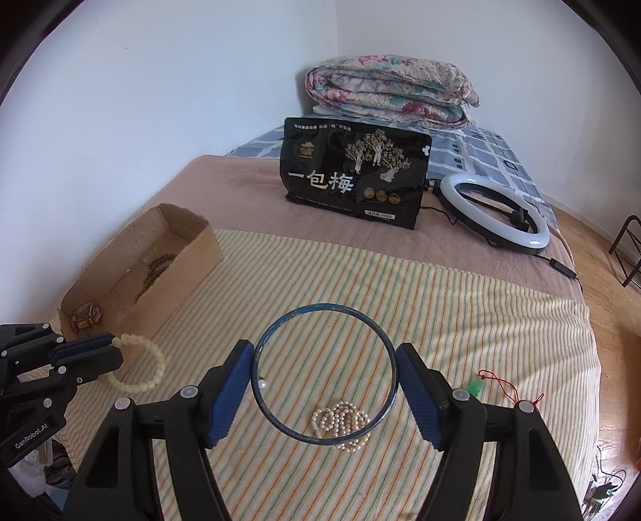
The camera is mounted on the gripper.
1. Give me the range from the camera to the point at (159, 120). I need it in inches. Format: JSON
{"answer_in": 17.1}
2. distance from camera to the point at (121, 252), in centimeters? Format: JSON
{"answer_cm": 31.2}
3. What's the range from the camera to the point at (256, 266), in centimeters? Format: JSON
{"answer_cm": 32.6}
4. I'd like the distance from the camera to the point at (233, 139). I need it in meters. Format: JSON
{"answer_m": 0.713}
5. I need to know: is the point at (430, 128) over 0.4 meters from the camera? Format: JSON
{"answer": true}
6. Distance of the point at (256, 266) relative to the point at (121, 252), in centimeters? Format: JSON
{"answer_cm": 25.1}
